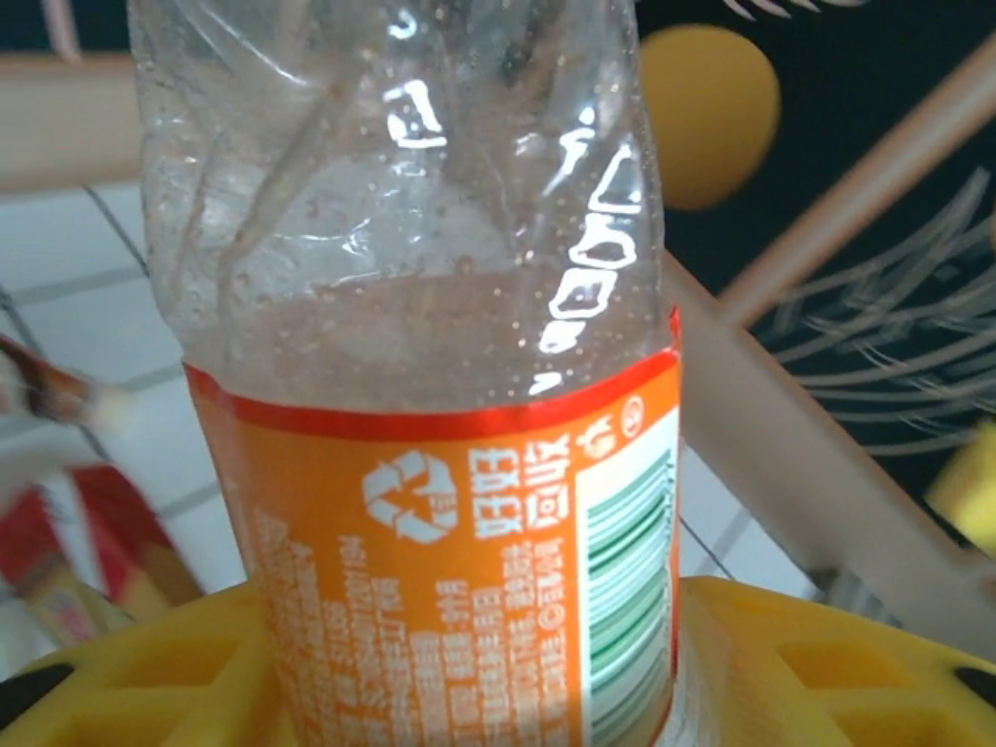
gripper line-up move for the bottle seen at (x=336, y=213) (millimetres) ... 17 to the left, 59 up
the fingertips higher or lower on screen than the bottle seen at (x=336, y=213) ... lower
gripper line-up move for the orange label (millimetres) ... 4 to the left, 34 up
